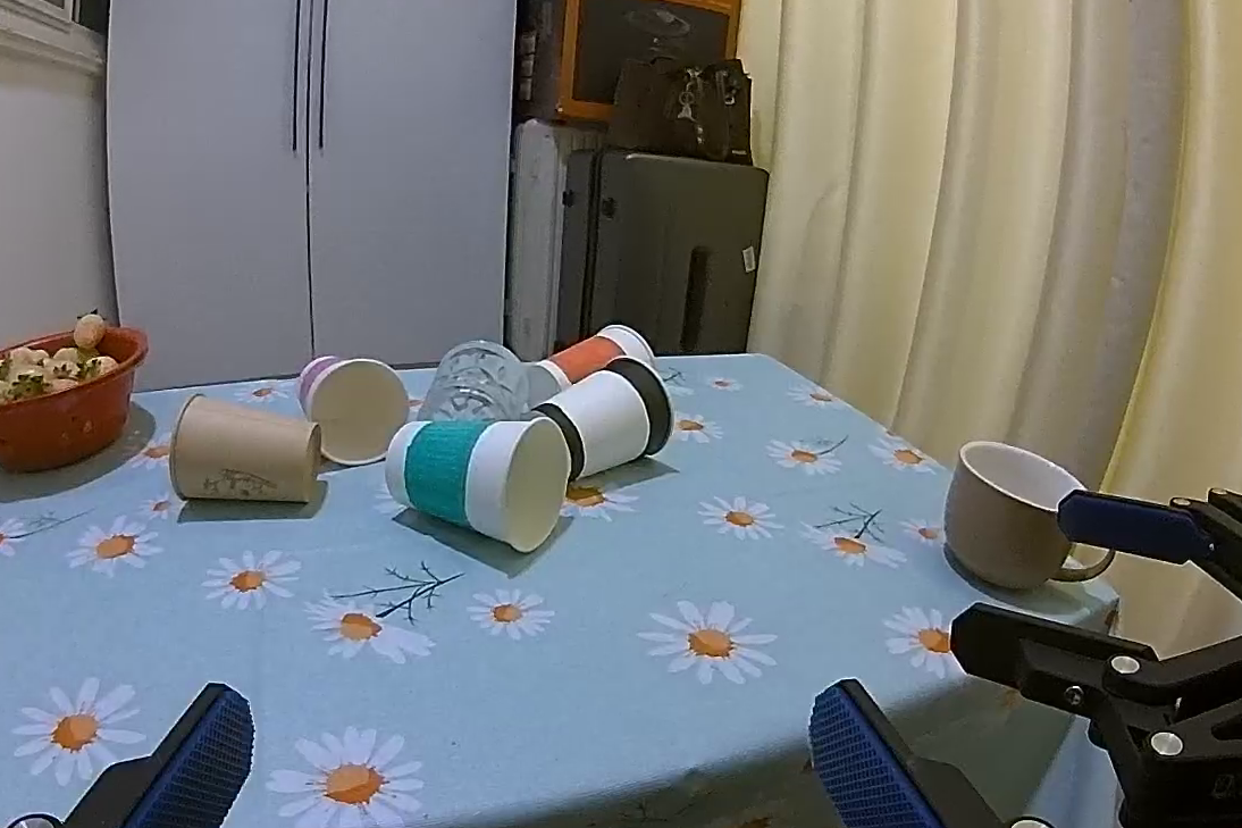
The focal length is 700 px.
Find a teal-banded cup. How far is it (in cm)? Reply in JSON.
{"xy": [497, 481], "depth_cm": 36.7}
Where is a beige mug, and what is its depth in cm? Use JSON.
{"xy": [1001, 532], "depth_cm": 35.9}
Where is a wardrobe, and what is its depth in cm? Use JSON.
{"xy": [308, 76], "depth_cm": 137.9}
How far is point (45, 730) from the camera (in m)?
0.245
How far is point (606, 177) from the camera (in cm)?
129.6
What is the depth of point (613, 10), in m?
1.248
